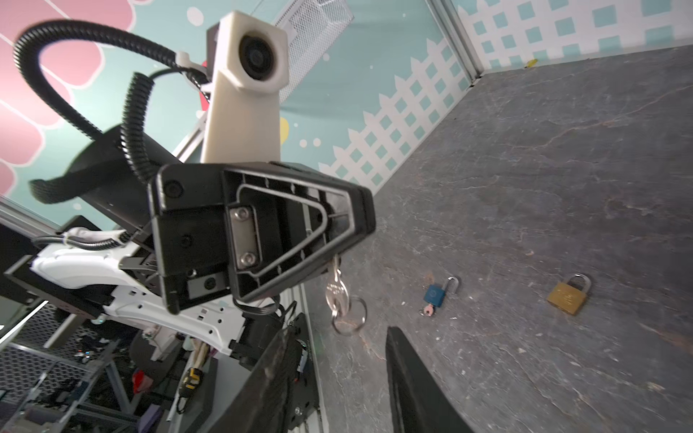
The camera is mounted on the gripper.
Find which of point (307, 377) and point (468, 118) lies farther from the camera. Answer: point (468, 118)
Find which of point (513, 99) and point (272, 272) lies farther from the camera. Answer: point (513, 99)
Find which of point (270, 417) and point (91, 82) lies farther from the camera. Answer: point (91, 82)
